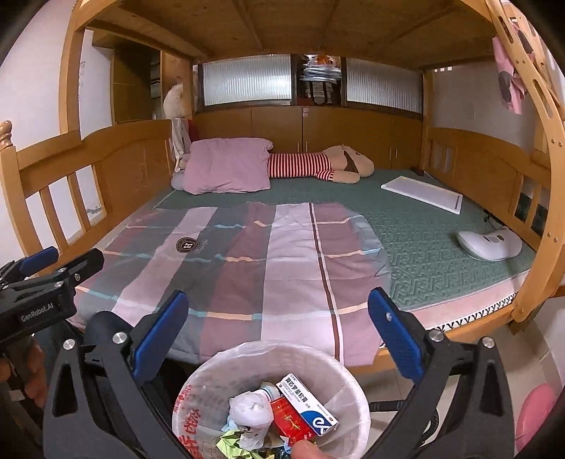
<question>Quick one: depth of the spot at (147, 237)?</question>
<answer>72.1 cm</answer>
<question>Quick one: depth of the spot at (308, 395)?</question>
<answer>26.9 cm</answer>
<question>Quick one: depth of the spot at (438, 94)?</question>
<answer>113.9 cm</answer>
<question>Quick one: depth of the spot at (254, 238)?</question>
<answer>70.9 cm</answer>
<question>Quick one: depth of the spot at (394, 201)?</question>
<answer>97.7 cm</answer>
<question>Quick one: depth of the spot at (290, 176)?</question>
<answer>130.2 cm</answer>
